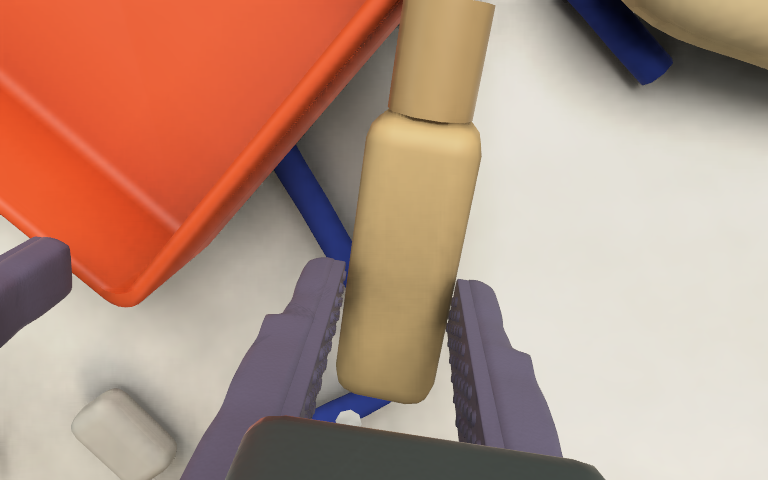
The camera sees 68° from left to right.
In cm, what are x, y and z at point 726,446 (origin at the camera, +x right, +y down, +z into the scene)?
(17.2, 10.4, 28.8)

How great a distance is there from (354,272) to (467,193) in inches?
1.57

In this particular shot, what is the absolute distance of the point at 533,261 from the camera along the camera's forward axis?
0.259m

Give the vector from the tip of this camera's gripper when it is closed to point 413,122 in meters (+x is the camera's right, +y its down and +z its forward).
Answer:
(0.004, -0.047, -0.017)

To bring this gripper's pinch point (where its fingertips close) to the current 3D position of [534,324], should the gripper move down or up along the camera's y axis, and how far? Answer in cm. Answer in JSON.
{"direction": "down", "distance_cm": 2.4}

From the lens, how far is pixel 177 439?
1.000 ft

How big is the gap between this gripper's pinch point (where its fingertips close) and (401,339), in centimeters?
1.3

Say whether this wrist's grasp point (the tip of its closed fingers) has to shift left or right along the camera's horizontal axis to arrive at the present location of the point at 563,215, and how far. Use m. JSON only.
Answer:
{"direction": "right", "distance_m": 0.075}

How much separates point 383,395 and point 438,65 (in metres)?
0.099

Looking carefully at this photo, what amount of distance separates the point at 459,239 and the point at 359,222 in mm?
28

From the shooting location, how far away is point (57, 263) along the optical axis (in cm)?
15.8

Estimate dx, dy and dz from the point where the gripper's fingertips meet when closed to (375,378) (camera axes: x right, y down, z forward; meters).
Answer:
(-0.006, 0.026, 0.007)

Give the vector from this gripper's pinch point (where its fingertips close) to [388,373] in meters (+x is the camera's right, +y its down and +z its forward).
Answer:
(-0.003, 0.024, 0.006)

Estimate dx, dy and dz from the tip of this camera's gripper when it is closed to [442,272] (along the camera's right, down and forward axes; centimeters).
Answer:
(1.3, -0.7, -0.7)

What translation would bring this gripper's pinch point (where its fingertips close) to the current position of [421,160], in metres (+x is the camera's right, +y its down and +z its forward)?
(0.006, -0.037, -0.018)

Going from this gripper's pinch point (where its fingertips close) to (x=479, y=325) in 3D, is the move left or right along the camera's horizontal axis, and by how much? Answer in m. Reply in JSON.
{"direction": "right", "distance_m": 0.019}

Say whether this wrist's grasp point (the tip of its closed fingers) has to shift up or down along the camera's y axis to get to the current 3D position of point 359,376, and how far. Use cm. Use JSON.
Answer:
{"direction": "down", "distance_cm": 2.6}

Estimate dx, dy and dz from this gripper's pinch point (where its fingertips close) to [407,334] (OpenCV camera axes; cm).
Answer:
(0.3, 1.2, 0.0)

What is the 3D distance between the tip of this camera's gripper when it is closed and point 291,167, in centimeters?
9.2

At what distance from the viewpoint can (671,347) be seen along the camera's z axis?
0.887 feet
